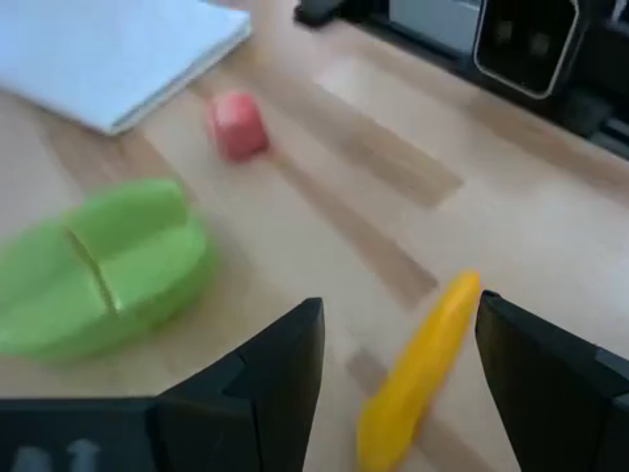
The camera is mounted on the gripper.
Input: The spot at <460, 22> vs the spot at <400, 371>: is the first one nearer the camera? (Y/N)
Output: N
Input: The spot at <427, 295> is how far from the camera? Round it.
Output: 14 centimeters
Input: Can you tell if the spot at <461, 442> is more than 20 centimeters away from the camera? (Y/N)
Output: N
Input: Looking at this photo, what's the depth of the spot at <560, 22>? Round it.
Output: 15 centimeters
Input: From the camera, how far is the spot at <299, 167>? Round it.
Output: 19 centimeters
Input: Give me the depth of the spot at <599, 114>. Round it.
Output: 18 centimeters
Input: How far is the spot at <299, 167> away from the spot at <427, 295>? Round it.
Output: 9 centimeters
